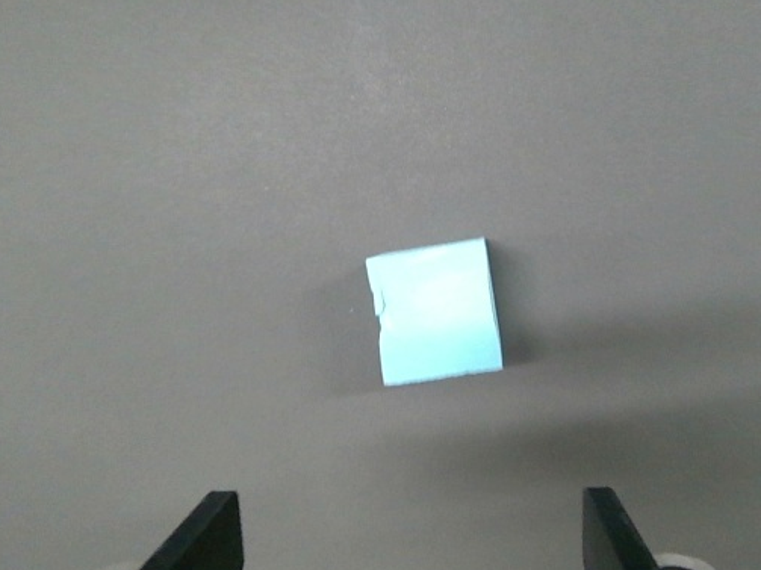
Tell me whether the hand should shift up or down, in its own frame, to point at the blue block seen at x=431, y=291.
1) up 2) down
1
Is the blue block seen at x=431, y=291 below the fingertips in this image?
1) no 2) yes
1
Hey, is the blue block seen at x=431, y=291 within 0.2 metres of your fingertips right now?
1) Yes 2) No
1
